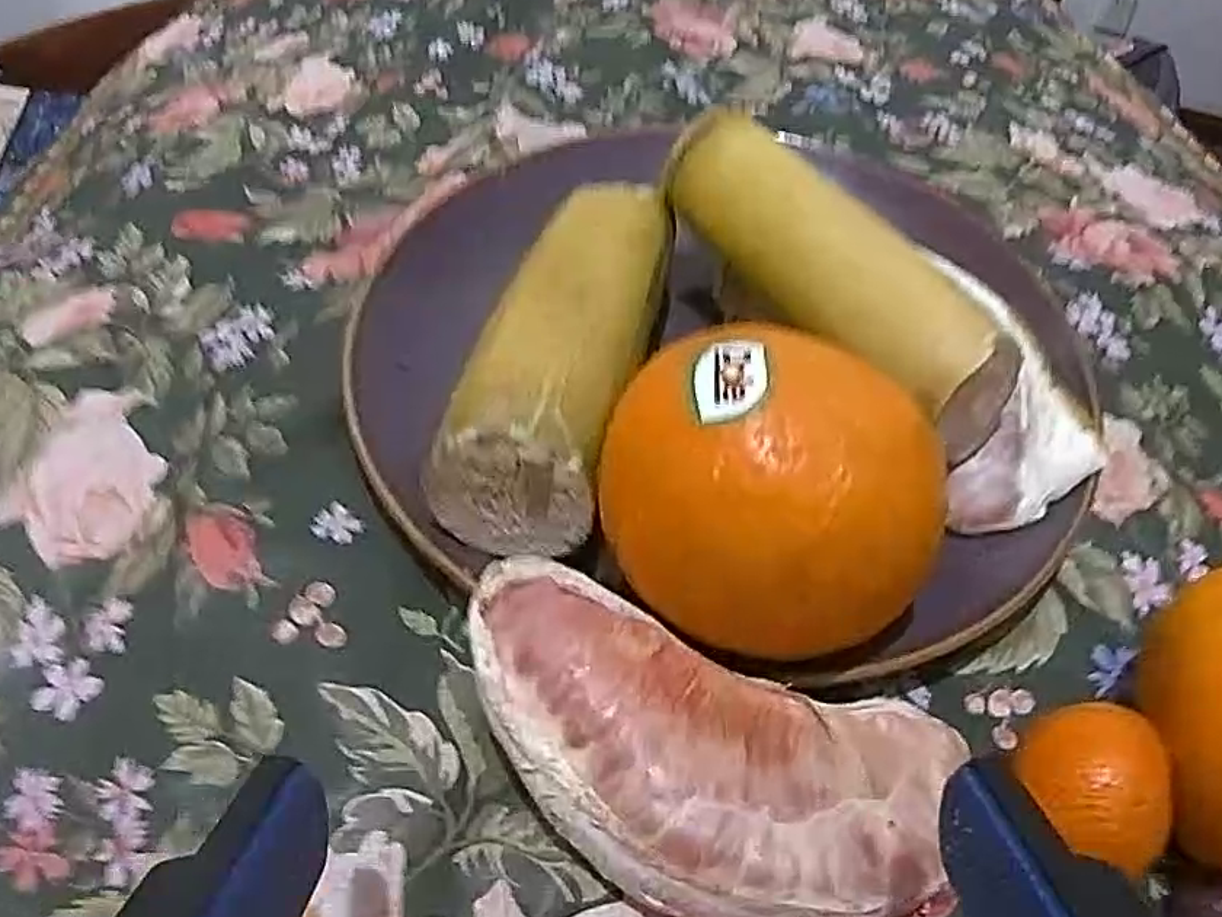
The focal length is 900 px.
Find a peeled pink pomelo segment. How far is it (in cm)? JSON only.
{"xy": [751, 810], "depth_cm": 14.3}
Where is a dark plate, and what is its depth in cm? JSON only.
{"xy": [419, 316], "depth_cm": 22.4}
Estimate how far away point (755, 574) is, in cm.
14.7
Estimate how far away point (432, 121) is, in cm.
33.6
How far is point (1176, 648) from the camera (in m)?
0.149
